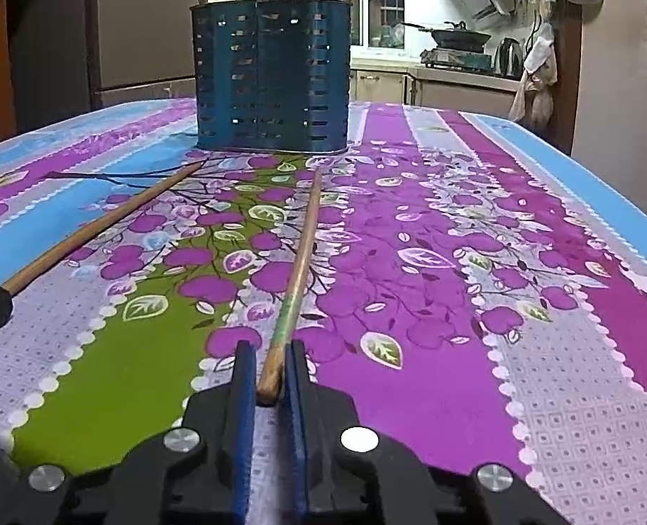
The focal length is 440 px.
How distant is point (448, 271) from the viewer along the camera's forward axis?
197mm

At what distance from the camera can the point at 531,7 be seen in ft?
5.333

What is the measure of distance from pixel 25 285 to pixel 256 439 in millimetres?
137

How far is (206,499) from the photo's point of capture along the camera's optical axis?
0.212ft

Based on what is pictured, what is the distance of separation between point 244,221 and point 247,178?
8.6 centimetres

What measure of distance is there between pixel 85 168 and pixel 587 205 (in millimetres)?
425

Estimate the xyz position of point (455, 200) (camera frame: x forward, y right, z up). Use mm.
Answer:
(285, 91, 41)

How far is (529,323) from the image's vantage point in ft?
0.526

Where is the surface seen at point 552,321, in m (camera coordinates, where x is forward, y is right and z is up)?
(0.162, 0.095, -0.024)

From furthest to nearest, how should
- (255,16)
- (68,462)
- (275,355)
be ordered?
(255,16)
(275,355)
(68,462)

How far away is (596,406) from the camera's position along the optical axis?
0.118 m

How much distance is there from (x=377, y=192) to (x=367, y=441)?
232 millimetres

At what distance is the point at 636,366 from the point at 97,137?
1.799 ft

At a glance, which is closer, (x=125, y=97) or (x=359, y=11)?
(x=125, y=97)

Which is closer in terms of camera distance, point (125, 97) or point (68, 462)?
point (68, 462)

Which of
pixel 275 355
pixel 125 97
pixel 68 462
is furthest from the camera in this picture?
pixel 125 97

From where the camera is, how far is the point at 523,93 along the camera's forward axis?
4.699 feet

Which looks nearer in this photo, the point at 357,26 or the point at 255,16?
the point at 255,16

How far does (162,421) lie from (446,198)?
237mm

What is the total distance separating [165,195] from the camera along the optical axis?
10.81 inches

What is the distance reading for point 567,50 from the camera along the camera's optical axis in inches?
48.85

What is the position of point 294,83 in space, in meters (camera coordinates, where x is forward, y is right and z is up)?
(0.351, -0.023, 0.153)

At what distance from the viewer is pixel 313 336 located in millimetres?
151
